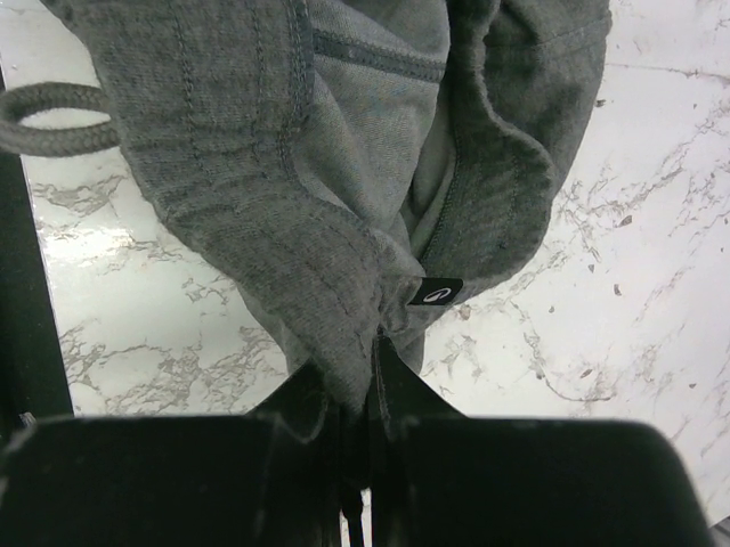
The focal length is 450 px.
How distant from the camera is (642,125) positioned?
1.091ft

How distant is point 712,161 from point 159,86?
450 millimetres

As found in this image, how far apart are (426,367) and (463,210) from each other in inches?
5.10

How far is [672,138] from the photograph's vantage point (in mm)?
351

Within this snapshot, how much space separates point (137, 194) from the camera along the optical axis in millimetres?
201

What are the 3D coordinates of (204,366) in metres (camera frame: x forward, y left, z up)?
(0.233, 0.083, -0.048)

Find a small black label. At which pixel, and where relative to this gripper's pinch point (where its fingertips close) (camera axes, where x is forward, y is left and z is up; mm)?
(436, 293), offset (25, -30, 13)

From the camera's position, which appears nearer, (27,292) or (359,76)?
(359,76)

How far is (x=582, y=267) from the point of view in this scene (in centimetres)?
33.9

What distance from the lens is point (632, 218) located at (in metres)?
0.35

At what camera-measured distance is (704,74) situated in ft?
1.15

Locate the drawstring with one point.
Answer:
(69, 143)

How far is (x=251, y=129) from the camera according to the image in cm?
11.5

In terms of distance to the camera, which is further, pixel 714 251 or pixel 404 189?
pixel 714 251

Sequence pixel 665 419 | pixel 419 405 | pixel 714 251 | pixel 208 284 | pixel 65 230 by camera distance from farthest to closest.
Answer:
pixel 665 419
pixel 714 251
pixel 208 284
pixel 65 230
pixel 419 405

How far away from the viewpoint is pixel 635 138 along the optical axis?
1.092ft

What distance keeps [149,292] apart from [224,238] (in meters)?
0.13

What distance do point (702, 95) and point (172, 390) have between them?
0.44m

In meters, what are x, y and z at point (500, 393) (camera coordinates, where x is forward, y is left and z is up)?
(0.332, -0.102, -0.089)
